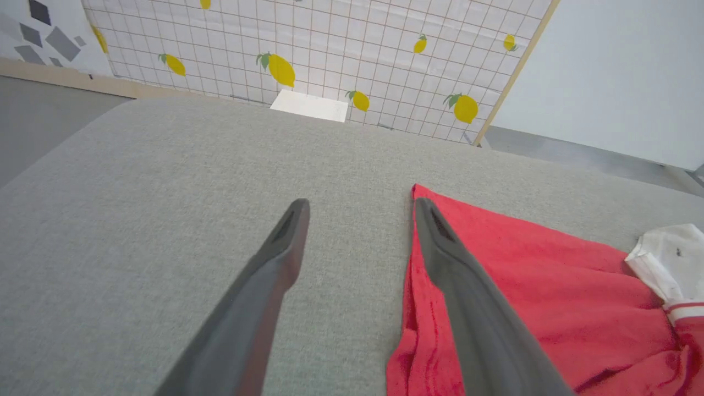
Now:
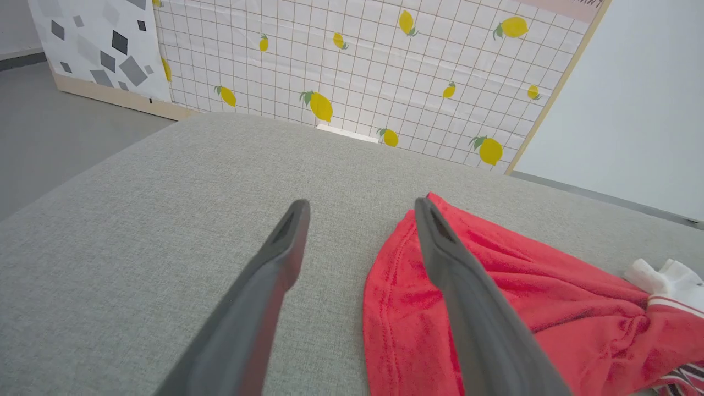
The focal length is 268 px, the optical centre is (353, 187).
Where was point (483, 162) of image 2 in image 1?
[458, 121]
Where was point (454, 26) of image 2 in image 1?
out of view
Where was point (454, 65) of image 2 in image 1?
[424, 15]
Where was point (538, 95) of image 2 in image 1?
[514, 46]
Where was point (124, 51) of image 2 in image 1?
[47, 22]
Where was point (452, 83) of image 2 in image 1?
[423, 36]
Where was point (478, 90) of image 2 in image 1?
[451, 43]
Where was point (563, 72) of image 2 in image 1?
[541, 18]
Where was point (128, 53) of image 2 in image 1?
[52, 23]
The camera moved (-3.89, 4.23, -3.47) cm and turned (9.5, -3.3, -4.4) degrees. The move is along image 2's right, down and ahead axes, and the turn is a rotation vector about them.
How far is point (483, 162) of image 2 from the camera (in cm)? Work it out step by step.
Match in image 1: (458, 121)
Lens distortion: small
Corrected for the turn = (458, 121) rotated by (-9.5, 3.3, 4.4) degrees = (477, 174)
Parallax in y = 174 - 162 = 12 px
Pixels from centre = 174 - 187 = -13 px
Depth = (focal length · move down - pixels from centre · move ahead) / parallax = (268 · 4.23 - (-13) · (-3.47)) / 12 = (1133.64 - 45.11) / 12 = 1088.53 / 12 = 90.7 cm
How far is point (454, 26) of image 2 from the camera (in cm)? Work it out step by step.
Match in image 1: out of view, so can't triangulate
Depth by eye ≈ 72.0 cm
